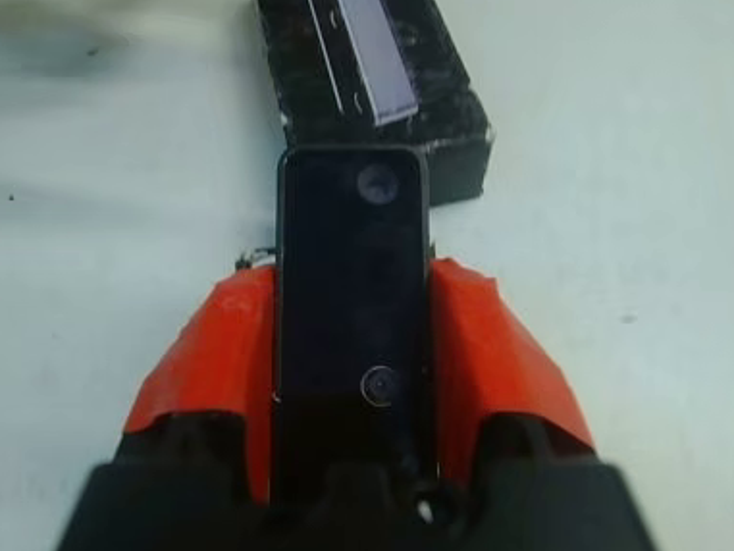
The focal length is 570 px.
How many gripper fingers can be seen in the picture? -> There are two gripper fingers.
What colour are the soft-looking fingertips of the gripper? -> Bright orange-red
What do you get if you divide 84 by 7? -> Dividing 84 by 7 gives 12.
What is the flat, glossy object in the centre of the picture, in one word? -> Phone
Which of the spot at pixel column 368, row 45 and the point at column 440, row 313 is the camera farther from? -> The spot at pixel column 368, row 45
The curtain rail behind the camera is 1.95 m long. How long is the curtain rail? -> 1.95 m
